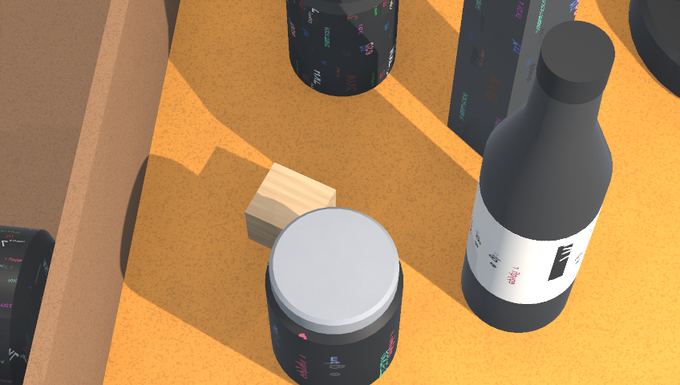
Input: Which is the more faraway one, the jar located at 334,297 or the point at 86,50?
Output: The point at 86,50 is farther.
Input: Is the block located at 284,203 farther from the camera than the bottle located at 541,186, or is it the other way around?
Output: The block, by depth.
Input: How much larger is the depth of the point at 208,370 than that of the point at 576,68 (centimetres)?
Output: 18.5 centimetres, approximately.
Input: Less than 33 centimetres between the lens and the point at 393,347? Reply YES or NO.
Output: NO
